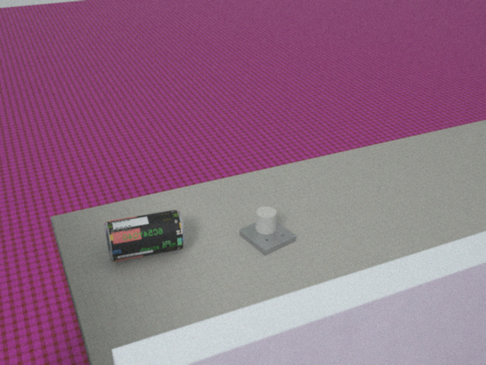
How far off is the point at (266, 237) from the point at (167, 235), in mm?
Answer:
about 169 millimeters
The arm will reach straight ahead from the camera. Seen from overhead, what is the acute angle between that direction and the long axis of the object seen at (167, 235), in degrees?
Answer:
about 72 degrees
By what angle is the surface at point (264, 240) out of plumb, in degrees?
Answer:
about 89 degrees
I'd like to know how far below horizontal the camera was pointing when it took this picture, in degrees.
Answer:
about 31 degrees
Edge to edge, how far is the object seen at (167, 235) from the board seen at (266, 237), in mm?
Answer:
about 99 millimeters
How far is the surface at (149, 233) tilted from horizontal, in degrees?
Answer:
about 51 degrees
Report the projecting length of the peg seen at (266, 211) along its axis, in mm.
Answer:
about 35 millimeters
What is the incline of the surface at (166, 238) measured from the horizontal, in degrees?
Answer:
about 72 degrees
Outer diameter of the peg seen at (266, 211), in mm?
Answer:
about 34 millimeters
